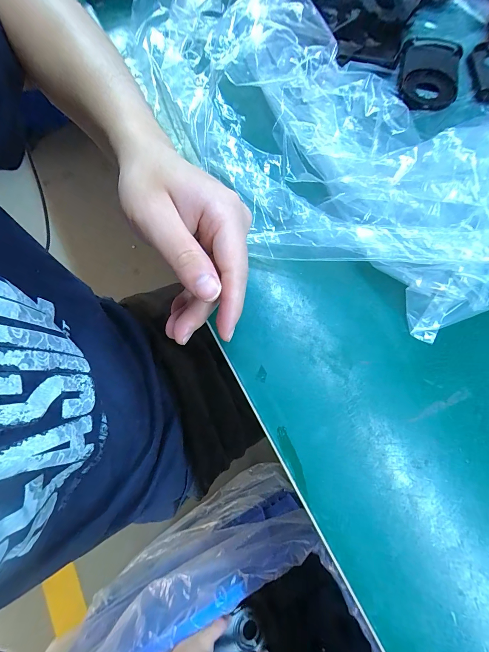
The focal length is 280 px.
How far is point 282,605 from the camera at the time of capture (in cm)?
43.6

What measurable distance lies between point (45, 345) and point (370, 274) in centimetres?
28.5

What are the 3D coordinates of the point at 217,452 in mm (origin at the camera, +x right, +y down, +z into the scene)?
(-45, 212, 473)

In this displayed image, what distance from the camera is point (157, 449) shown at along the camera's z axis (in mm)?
390

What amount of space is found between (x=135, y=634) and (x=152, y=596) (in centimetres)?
4.5

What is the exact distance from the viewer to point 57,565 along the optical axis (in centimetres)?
30.2

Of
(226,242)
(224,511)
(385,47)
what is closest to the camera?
(226,242)

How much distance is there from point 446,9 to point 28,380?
0.605 metres

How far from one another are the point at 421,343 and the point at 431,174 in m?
0.119

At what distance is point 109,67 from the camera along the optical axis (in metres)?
0.203

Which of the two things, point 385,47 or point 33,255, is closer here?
point 33,255

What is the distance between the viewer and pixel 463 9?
1.113ft

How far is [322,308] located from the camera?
0.734ft

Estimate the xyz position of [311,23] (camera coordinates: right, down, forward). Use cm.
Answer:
(6.9, -31.2, 29.3)

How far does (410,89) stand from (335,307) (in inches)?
10.97

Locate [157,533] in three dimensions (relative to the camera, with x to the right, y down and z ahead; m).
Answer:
(-0.256, 0.606, 0.829)

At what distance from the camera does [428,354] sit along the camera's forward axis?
0.686ft

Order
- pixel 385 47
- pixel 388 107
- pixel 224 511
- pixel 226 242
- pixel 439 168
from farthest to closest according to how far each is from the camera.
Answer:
pixel 224 511
pixel 385 47
pixel 388 107
pixel 439 168
pixel 226 242

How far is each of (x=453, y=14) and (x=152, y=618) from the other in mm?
880

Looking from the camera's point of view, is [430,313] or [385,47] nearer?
[430,313]

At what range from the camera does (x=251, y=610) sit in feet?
1.418

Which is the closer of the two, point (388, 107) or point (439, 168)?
point (439, 168)

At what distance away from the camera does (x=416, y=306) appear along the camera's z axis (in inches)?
8.48
